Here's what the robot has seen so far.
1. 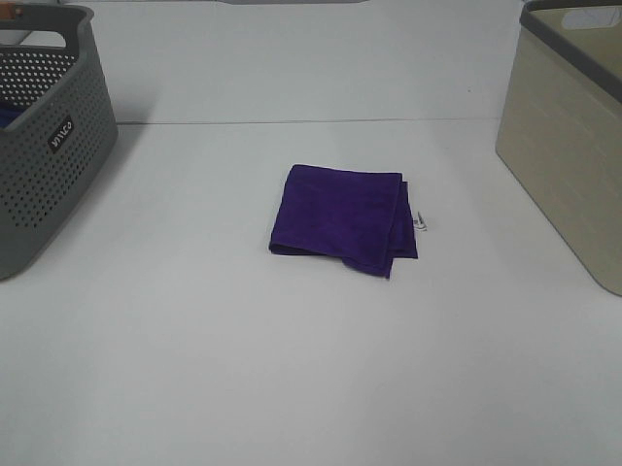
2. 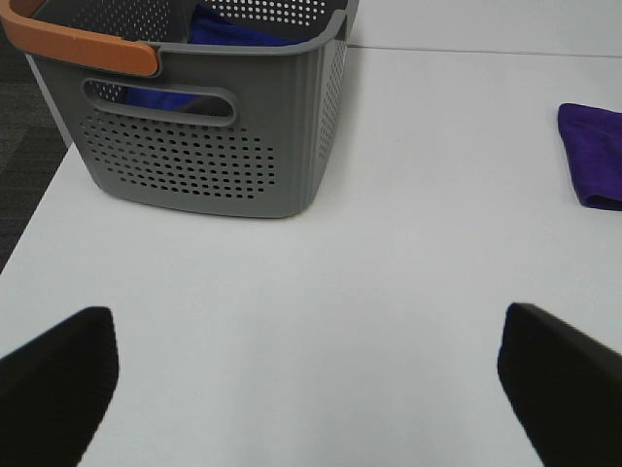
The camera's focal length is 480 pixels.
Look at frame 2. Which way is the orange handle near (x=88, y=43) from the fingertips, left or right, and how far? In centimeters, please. Left by 14.6 centimeters.
